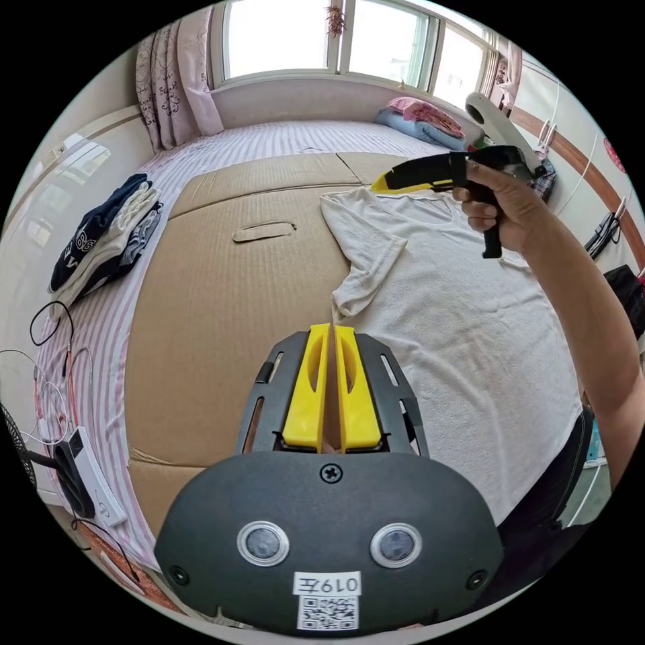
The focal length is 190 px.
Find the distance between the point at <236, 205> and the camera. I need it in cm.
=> 44.9 cm.
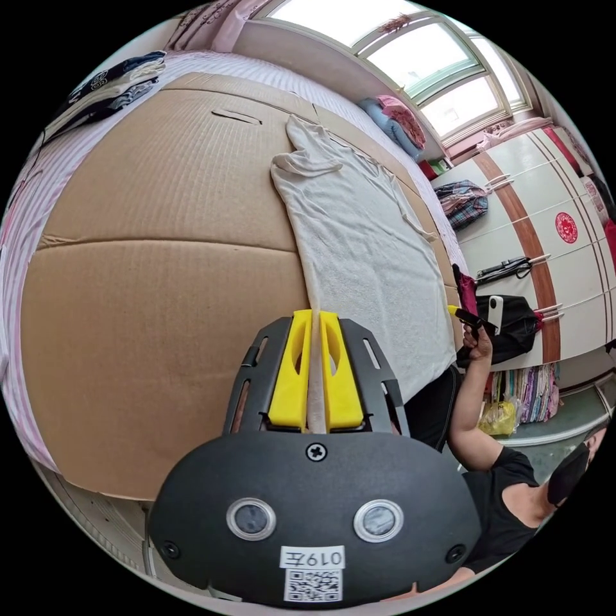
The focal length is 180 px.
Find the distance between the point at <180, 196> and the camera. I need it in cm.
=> 19.9 cm.
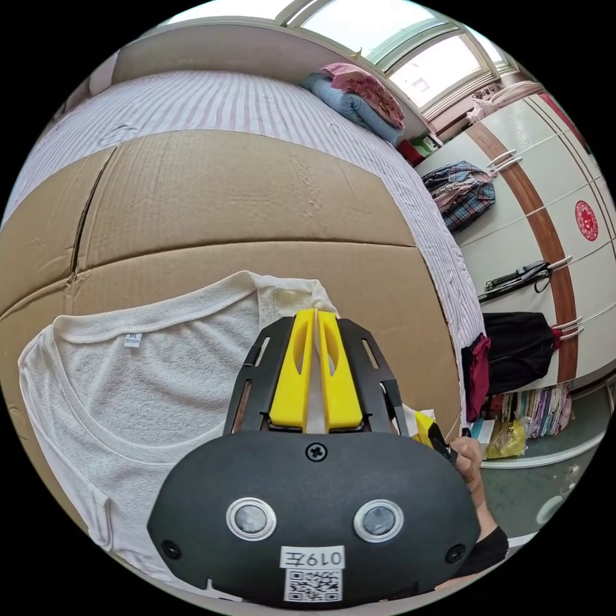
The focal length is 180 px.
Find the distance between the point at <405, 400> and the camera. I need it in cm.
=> 35.3 cm.
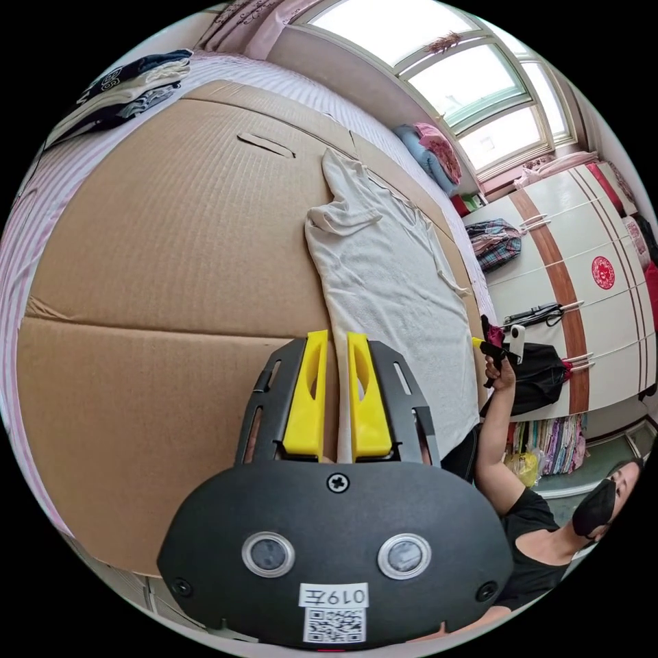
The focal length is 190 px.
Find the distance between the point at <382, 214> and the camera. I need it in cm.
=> 49.3 cm.
